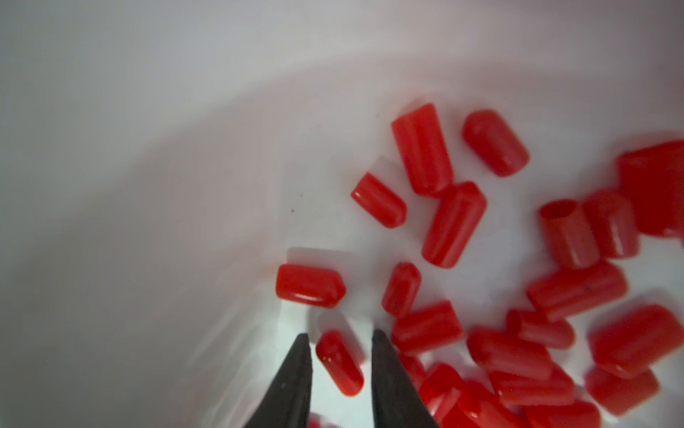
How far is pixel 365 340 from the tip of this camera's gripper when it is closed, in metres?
0.01

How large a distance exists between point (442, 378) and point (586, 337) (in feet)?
0.16

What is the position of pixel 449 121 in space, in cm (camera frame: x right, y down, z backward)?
(3.1, -2.3, -6.7)

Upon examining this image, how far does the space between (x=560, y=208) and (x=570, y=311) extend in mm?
30

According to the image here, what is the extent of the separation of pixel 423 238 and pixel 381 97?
43 mm

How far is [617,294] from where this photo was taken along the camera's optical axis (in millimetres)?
68

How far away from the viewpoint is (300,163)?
0.08 m

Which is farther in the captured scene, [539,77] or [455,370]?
[455,370]

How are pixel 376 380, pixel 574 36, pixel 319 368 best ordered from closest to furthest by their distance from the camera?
pixel 574 36 → pixel 376 380 → pixel 319 368

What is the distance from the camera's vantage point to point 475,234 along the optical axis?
7.7 cm

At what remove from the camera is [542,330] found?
7.7 centimetres

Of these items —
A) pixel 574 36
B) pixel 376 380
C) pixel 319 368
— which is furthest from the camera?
pixel 319 368

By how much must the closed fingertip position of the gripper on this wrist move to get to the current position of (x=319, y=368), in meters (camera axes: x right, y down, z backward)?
(-0.009, 0.014, -0.009)

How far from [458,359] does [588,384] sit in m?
0.04

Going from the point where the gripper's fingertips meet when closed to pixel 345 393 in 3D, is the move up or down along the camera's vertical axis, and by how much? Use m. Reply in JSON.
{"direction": "down", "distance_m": 0.018}

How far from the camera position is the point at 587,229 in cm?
6.6

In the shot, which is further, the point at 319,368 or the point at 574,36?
the point at 319,368

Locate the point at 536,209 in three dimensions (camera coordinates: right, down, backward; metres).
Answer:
(0.060, 0.000, -0.073)

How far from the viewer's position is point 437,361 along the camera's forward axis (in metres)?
0.09

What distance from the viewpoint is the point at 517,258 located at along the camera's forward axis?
0.08m

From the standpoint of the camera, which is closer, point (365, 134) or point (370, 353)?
point (365, 134)

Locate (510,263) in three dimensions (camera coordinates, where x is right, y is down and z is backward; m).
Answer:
(0.057, 0.017, -0.079)

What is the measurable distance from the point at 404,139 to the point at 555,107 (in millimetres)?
39

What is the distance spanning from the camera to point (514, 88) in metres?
0.06

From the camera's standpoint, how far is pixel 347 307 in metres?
0.09

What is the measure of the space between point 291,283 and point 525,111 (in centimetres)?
8.4
